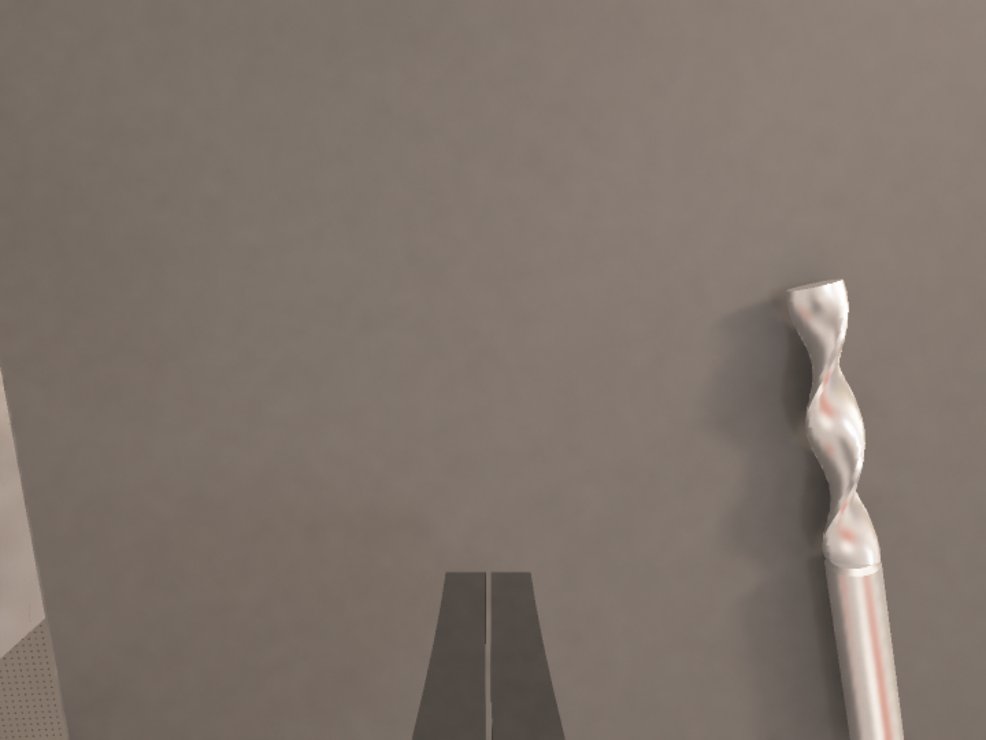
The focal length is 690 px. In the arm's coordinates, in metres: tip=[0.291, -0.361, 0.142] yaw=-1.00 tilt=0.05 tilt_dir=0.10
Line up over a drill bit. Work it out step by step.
Drill bit: at (847, 520)
Where the gripper would land: (483, 488)
Error right in the image ≈ 0.081 m
Error up in the image ≈ -0.005 m
Image right, in the arm's axes = (cos(yaw), sin(yaw)) = (cos(-1.00), sin(-1.00)) = (0.540, -0.841)
Image up, in the arm's axes = (-sin(yaw), cos(yaw)) = (0.841, 0.540)
Move = error right × image right + error up × image up = 0.081 × (0.540, -0.841) + (-0.005) × (0.841, 0.540) = (0.040, -0.071) m
New position = tip + move = (0.291, -0.361) + (0.040, -0.071) = (0.331, -0.432) m
Distance to move = √(0.040² + (-0.071)²) = 0.081 m
Lined up before moving (within 0.02 m)? 0.081 ≥ 0.02, so no
